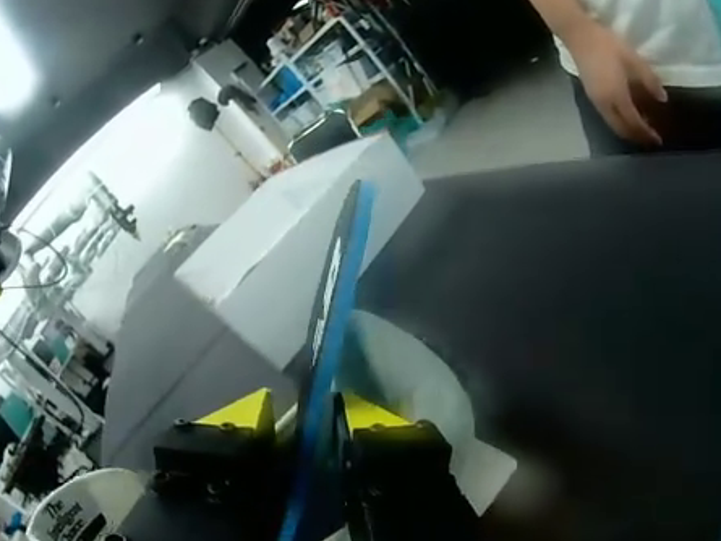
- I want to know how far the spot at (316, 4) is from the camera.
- 2518 mm, roughly.
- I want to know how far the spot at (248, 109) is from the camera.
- 4355 mm, roughly.
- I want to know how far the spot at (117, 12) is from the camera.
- 2322 mm, roughly.
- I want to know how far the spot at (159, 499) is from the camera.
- 54 mm, roughly.
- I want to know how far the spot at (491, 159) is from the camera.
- 2041 mm, roughly.
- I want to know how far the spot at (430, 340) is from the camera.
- 255 mm, roughly.
